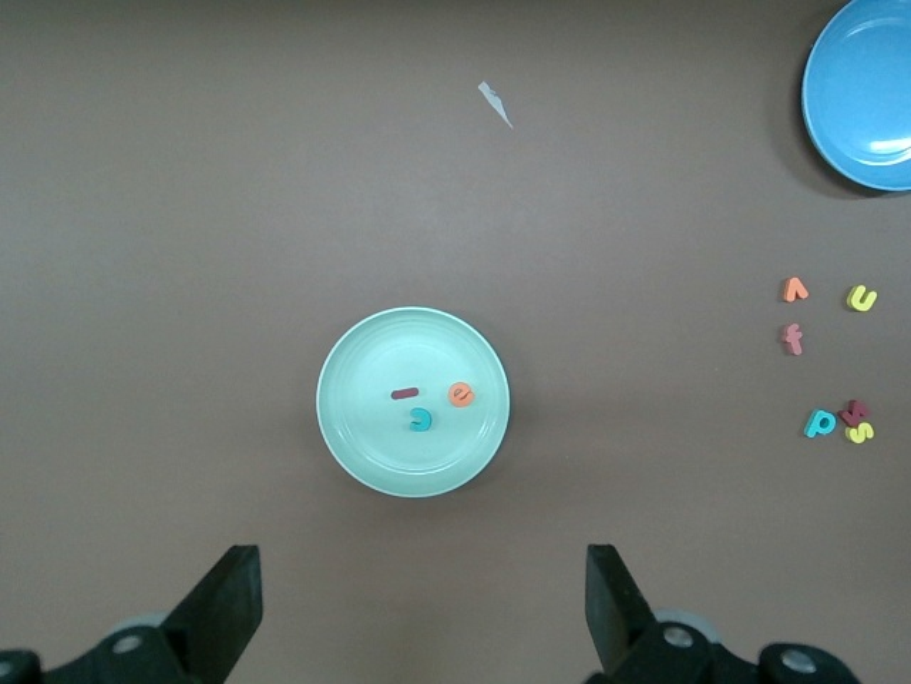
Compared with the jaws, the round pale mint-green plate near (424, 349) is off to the left.
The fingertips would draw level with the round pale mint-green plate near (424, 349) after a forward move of 0.415 meters.
